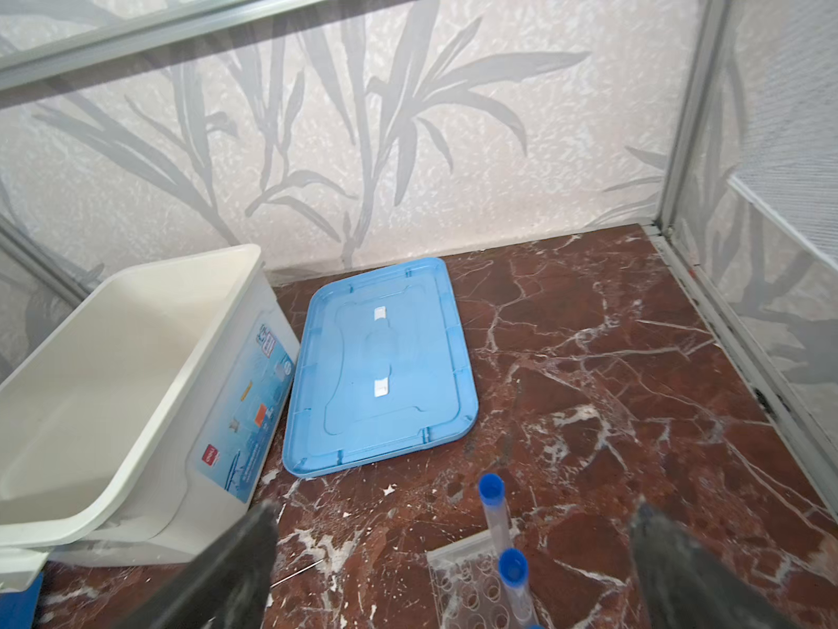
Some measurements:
Would nudging the blue lid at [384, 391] a little to the left in the camera's view make the gap between the blue lid and the gripper smaller or larger?
Larger.
If the camera's near clipping plane were pushed steadily outward, which of the blue lid or the blue-capped test tube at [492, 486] would get clipped first?
The blue-capped test tube.
Viewing the camera frame correctly, on which side of the gripper is the blue lid, right or left?
Left.
